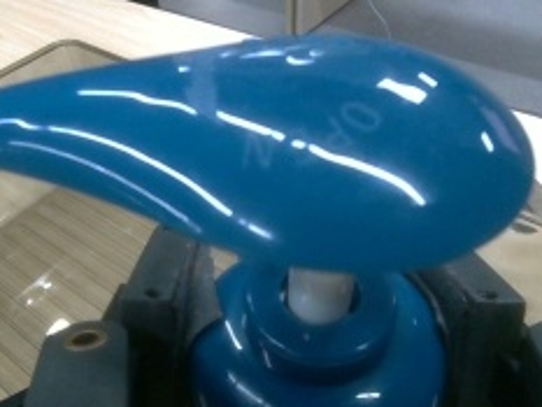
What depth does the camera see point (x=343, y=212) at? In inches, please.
1.8 in.

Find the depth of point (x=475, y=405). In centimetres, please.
7.6 cm.

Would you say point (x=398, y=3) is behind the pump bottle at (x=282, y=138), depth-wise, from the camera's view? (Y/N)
Y.

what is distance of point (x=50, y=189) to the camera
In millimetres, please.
292 mm.

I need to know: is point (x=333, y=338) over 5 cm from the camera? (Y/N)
Y.

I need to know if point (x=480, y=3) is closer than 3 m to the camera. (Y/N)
Y.

